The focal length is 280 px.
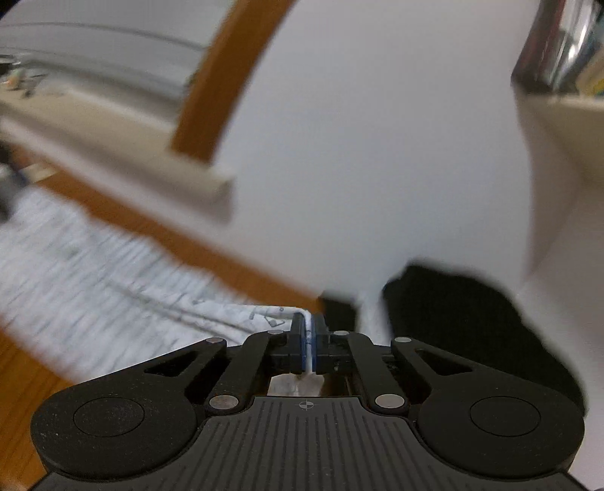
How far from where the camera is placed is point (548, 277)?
38.0cm

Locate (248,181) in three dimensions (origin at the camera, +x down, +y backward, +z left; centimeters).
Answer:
(-10.0, -37.7, 8.5)

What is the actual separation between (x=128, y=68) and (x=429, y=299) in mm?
605

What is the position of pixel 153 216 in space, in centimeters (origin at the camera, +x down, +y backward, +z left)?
(-5.7, -39.2, 24.5)

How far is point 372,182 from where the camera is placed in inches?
14.83

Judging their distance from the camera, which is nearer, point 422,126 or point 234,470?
point 234,470

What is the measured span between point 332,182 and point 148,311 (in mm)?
280

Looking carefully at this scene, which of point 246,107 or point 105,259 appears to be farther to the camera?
point 246,107

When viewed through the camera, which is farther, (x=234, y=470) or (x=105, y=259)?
(x=105, y=259)

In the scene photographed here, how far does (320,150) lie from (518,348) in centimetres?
33.7

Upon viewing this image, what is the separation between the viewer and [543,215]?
38.9 cm

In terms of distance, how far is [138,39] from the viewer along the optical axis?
325 mm

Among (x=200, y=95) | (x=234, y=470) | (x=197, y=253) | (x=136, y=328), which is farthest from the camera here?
(x=197, y=253)

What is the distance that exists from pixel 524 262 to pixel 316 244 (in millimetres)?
408

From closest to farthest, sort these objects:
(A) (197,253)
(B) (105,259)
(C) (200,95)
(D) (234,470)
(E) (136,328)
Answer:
(D) (234,470) → (E) (136,328) → (B) (105,259) → (C) (200,95) → (A) (197,253)

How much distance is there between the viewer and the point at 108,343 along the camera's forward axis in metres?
0.186

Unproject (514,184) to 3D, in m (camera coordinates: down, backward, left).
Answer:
(-0.115, -0.369, -0.343)

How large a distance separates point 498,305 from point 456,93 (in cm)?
29.3

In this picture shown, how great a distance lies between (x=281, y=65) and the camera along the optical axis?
0.306 m

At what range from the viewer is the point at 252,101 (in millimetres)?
328

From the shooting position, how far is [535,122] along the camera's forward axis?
317 millimetres

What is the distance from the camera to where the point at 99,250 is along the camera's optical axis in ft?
0.866

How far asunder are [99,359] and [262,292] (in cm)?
24.0
